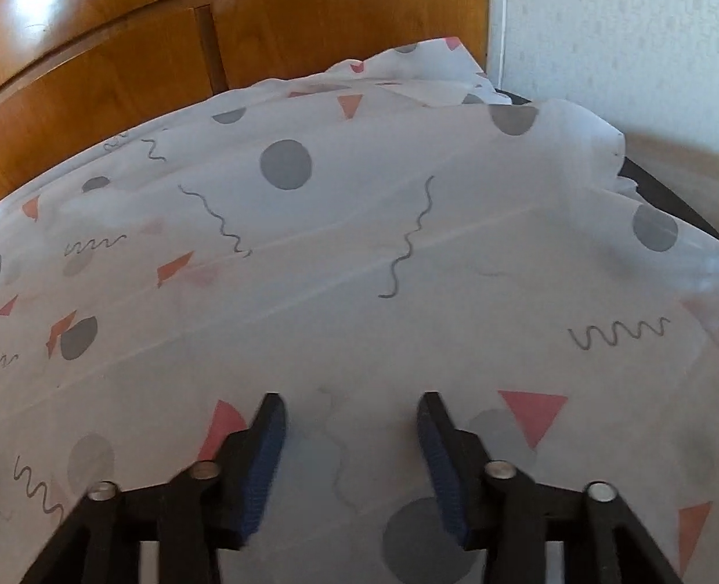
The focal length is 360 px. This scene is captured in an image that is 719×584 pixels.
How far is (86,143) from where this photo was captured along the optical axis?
30.0 centimetres

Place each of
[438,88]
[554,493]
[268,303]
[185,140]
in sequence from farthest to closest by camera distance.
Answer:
[438,88]
[185,140]
[268,303]
[554,493]

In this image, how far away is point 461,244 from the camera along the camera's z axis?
0.175m

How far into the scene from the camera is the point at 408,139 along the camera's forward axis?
7.28 inches

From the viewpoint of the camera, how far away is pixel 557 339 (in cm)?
13.7

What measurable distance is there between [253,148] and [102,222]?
0.471 ft

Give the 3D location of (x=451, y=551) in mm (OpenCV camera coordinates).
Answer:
(29, 79, 85)

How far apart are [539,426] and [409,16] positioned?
18.63 inches

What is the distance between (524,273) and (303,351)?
110mm

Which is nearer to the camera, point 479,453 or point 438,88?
point 479,453

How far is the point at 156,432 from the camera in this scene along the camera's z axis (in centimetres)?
11.7

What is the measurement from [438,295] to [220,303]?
0.101 m

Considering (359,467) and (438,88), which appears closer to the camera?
(359,467)

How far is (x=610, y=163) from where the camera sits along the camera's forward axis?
0.625ft

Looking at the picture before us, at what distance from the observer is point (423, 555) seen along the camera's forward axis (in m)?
0.086

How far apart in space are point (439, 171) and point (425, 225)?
3.4cm

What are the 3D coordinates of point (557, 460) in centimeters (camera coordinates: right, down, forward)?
(7.1, 5.9, 10.2)

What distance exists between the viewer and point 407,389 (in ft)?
0.418

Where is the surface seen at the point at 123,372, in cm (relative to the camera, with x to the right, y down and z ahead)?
(-10.9, 3.6, 13.7)

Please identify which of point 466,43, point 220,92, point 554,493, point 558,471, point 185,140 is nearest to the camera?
point 554,493

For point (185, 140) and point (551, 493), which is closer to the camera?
point (551, 493)

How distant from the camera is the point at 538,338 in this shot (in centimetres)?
13.8

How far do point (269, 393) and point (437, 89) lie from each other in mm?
305
